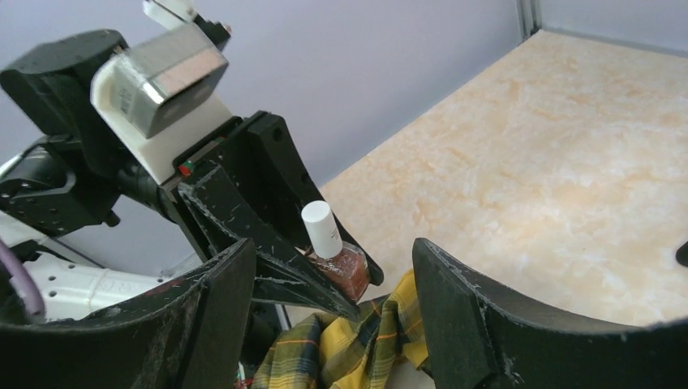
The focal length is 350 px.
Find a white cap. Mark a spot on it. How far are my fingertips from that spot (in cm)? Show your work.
Where the fingertips would meet: at (334, 245), depth ~ 14.9 cm
White cap: at (316, 214), depth ~ 18.0 cm
Ahead = object depth - fingertip depth = 18.0 - 14.9 = 3.1 cm
Right of the fingertips ~ -1.0 cm
Down from the fingertips ~ -1.2 cm
Straight-line distance = sqrt(ahead**2 + right**2 + down**2) = sqrt(3.1**2 + (-1.0)**2 + (-1.2)**2) = 3.5 cm
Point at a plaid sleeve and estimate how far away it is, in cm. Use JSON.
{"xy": [335, 352], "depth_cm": 38.5}
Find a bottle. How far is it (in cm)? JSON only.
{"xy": [337, 257], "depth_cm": 19.8}
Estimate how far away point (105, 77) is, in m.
0.145
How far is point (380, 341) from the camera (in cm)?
35.6
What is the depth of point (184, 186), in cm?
16.7
